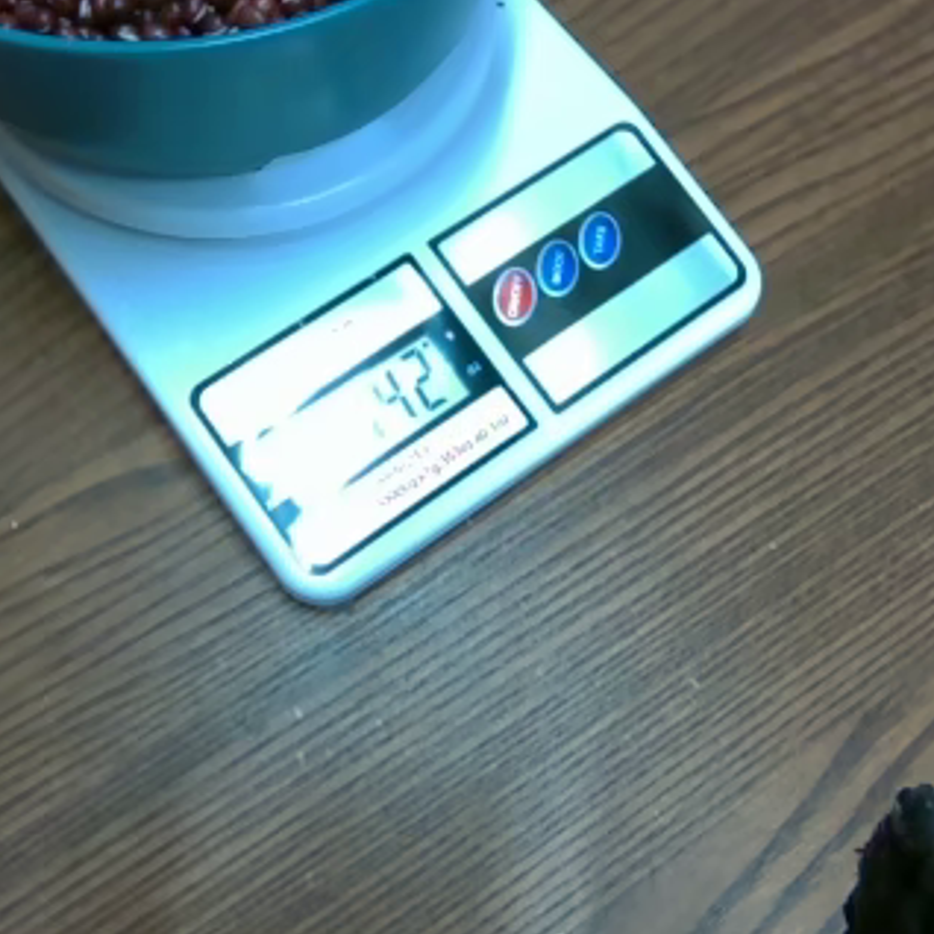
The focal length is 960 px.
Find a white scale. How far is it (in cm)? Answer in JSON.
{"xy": [392, 309], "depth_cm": 24.2}
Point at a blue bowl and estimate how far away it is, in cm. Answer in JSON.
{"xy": [180, 107], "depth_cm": 18.3}
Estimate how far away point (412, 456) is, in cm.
23.5
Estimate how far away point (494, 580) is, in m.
0.244
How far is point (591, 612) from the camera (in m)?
0.242
